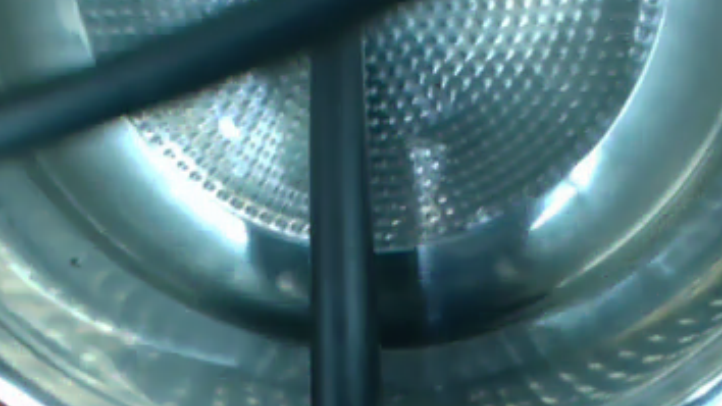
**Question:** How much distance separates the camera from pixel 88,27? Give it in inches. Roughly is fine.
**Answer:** Roughly 12 inches

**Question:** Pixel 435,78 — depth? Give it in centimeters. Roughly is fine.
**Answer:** Roughly 32 centimeters

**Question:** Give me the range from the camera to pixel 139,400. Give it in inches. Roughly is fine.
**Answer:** Roughly 11 inches

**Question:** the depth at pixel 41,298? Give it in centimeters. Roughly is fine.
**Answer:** Roughly 29 centimeters

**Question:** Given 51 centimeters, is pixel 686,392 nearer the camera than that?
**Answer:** Yes

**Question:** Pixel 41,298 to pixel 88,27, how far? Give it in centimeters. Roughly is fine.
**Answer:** Roughly 9 centimeters

